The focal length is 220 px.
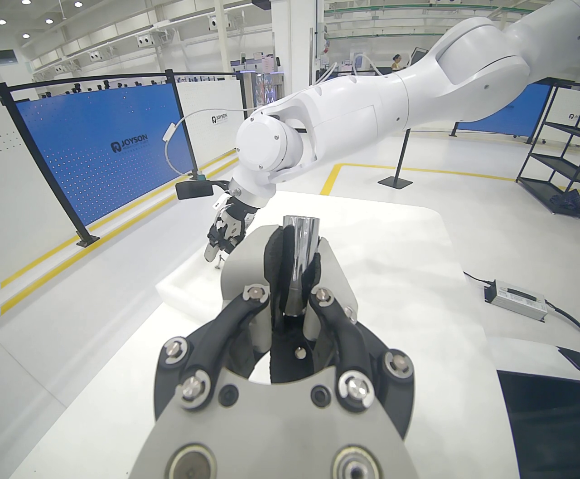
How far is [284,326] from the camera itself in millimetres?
114

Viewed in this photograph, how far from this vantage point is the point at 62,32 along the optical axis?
4366mm

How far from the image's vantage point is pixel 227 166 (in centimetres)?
326.9

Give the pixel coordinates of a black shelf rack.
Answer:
[557, 149]

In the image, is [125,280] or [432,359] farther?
[125,280]

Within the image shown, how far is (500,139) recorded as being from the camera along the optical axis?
3.698 metres

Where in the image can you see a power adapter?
(516, 295)

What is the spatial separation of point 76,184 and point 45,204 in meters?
0.272

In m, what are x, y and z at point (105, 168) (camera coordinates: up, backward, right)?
(0.656, -1.832, -1.513)

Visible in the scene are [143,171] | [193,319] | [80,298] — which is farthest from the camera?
[143,171]

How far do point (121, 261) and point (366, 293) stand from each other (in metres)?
1.745

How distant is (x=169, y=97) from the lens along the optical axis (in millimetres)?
2231

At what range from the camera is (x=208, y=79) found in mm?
2754

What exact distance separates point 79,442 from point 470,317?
25.62 inches

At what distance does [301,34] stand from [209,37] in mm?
2180

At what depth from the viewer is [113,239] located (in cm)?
181.6

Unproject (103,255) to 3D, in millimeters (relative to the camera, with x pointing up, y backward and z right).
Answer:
(-93, -1638, -1357)

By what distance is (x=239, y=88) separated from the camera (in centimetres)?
334.6

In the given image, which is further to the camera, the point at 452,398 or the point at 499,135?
the point at 499,135
